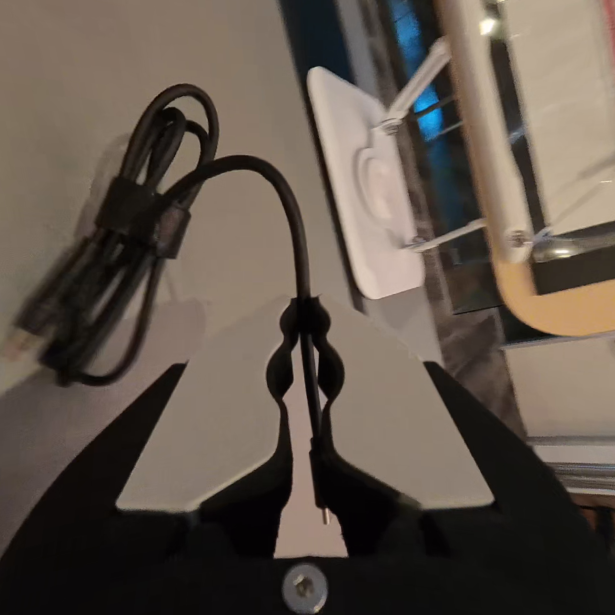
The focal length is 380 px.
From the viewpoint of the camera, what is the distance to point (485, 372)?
307.9 centimetres

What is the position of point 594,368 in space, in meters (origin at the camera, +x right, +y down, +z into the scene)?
(2.506, 0.545, 3.306)

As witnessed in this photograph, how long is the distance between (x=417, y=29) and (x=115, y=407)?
4.156 metres

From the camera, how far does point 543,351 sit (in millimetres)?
3502

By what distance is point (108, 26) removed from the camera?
0.211 metres

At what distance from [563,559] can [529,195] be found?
0.267 metres

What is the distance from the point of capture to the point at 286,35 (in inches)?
13.57

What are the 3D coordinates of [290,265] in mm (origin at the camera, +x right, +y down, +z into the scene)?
(-12, -31, 290)

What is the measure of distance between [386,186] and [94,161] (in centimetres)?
30.5

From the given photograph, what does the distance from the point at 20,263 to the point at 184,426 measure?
128 millimetres

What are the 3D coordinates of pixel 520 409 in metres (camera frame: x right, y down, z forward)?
(2.097, 1.018, 3.722)

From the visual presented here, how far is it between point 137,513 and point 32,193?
15.9cm

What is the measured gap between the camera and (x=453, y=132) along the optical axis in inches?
132.89

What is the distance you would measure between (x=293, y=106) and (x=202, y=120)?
11.5 centimetres

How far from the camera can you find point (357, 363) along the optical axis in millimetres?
96

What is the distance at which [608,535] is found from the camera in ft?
5.788

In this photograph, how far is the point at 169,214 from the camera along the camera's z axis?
0.148 m

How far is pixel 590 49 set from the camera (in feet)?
0.833
